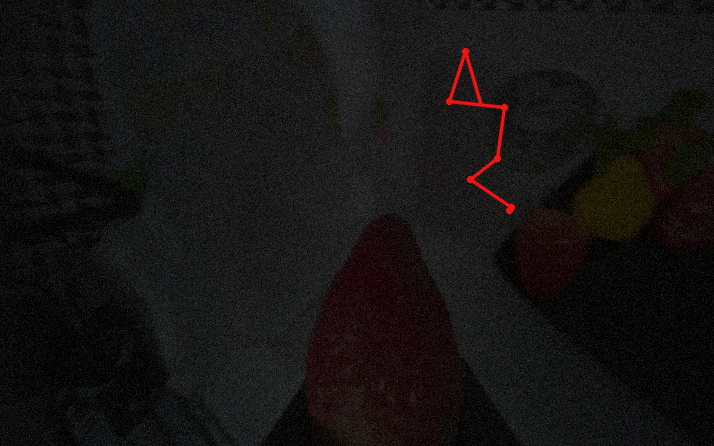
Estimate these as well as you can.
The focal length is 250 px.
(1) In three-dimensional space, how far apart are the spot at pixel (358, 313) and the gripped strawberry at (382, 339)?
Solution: About 0.9cm.
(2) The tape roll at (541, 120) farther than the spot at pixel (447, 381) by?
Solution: About 24.8cm.
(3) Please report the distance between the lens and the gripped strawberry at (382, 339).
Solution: About 6.6cm.
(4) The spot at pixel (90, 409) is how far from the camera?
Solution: About 30.7cm.
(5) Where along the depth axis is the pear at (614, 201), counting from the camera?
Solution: About 20.2cm.
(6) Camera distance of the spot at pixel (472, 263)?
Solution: About 26.2cm.
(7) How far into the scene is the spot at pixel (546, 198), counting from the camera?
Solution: About 26.5cm.
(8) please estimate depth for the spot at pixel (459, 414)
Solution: About 6.7cm.
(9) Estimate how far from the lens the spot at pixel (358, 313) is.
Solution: About 7.0cm.
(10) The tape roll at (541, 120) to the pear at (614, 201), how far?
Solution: About 15.5cm.
